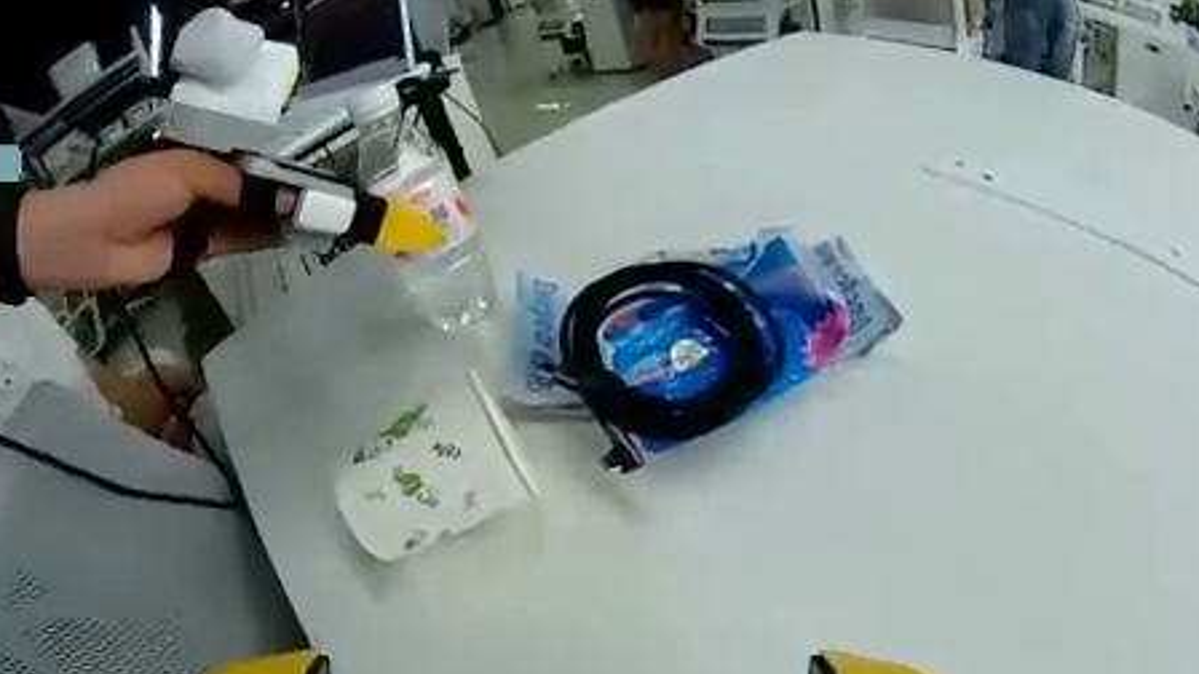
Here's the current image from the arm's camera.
How wide must the gripper open to fit around the paper cup near (440, 466)? Roughly is fine.
Around 0.06 m.
Please report the distance between the lens and the paper cup near (440, 466). Roughly is fine.
Around 0.23 m.
How far is the bottle near (400, 159) from me, looking through this camera? Roughly is fine.
Around 0.30 m.
